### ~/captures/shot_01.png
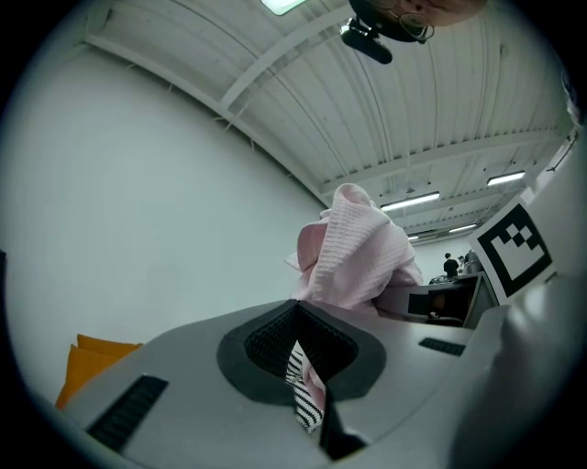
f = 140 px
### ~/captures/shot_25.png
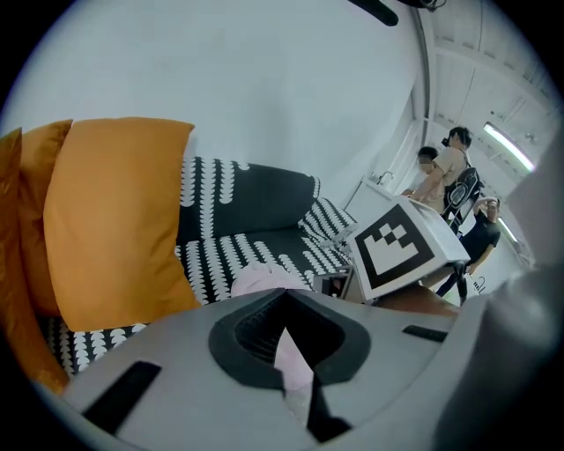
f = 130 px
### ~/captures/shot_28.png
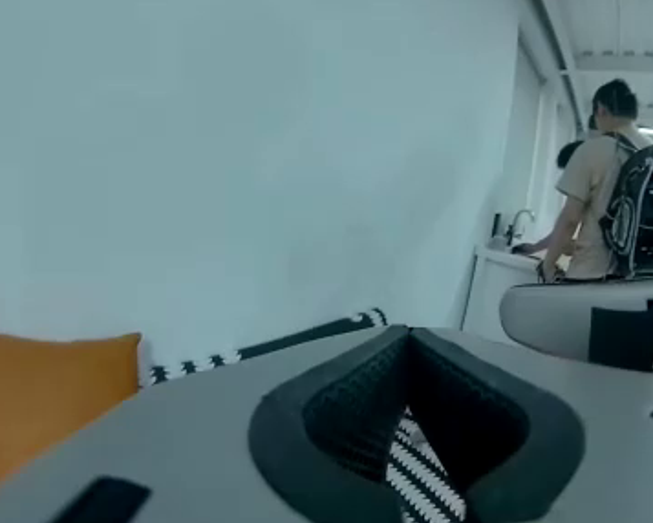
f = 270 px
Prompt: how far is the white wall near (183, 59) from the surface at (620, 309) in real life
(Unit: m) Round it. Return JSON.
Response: {"value_m": 0.7}

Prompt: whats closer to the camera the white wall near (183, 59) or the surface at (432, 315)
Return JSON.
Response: {"value": "white wall near (183, 59)"}

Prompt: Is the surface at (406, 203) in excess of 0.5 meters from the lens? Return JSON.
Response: {"value": true}

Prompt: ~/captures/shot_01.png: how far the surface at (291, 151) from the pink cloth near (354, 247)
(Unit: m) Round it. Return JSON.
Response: {"value_m": 1.9}

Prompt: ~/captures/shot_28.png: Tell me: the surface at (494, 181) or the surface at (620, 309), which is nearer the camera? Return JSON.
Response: {"value": "surface at (620, 309)"}

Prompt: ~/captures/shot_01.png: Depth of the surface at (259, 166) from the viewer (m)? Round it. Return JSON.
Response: {"value_m": 1.5}

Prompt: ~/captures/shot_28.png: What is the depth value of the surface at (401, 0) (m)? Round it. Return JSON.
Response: {"value_m": 0.6}

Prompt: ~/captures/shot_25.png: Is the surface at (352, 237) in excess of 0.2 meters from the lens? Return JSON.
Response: {"value": false}

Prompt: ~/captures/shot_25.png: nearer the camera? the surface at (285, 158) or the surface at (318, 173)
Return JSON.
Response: {"value": "surface at (285, 158)"}

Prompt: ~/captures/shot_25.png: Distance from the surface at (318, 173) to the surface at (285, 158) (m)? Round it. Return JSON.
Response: {"value_m": 0.3}

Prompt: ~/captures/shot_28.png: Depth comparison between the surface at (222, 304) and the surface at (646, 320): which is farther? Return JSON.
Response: {"value": "surface at (222, 304)"}

